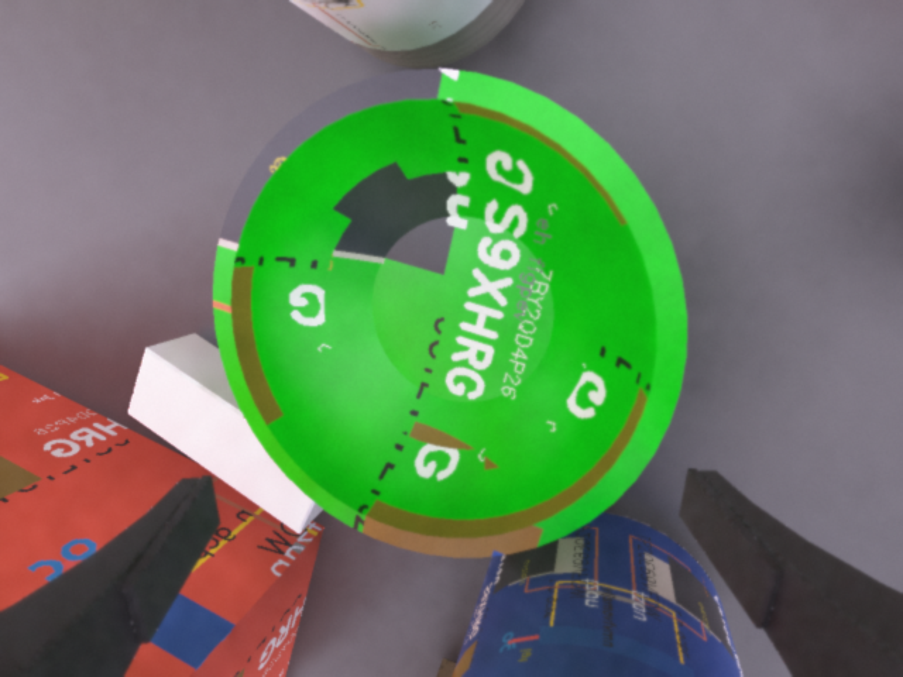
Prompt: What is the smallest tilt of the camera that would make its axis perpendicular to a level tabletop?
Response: approx. 22 degrees

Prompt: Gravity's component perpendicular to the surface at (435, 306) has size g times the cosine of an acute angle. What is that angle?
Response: approx. 0 degrees

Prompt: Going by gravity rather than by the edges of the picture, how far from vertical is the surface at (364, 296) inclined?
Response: approx. 52 degrees

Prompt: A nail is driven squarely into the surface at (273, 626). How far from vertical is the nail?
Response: approx. 90 degrees

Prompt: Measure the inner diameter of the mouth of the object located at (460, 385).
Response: approx. 9.2 cm

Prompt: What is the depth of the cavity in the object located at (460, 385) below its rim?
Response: approx. 3.0 cm

